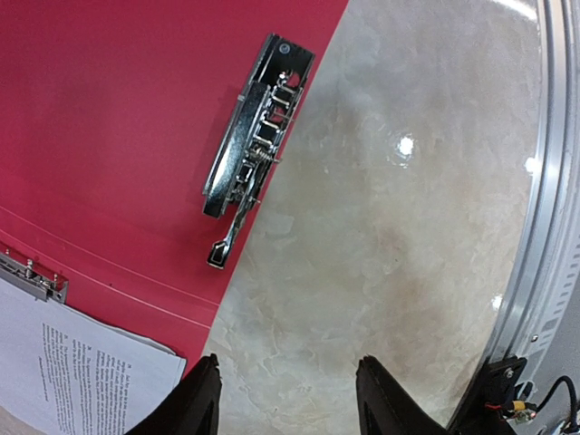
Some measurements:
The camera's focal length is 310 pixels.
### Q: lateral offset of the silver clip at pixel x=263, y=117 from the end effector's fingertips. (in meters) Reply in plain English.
Laterally, the silver clip at pixel x=263, y=117 lies away from the gripper tips by 0.013 m to the left.

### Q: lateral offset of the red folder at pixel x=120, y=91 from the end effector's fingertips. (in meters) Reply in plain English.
Laterally, the red folder at pixel x=120, y=91 lies away from the gripper tips by 0.098 m to the left.

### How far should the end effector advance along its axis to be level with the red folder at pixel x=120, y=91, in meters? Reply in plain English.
Looking down the gripper's axis, the fingertips are behind the red folder at pixel x=120, y=91 by 0.104 m.

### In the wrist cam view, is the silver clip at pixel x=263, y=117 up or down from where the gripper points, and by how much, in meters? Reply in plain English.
In end-effector coordinates, the vertical delta from the gripper's pointing axis to the silver clip at pixel x=263, y=117 is 0.067 m up.

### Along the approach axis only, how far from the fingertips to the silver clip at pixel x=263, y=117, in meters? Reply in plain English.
To be level with the silver clip at pixel x=263, y=117, the gripper must still advance 0.096 m.

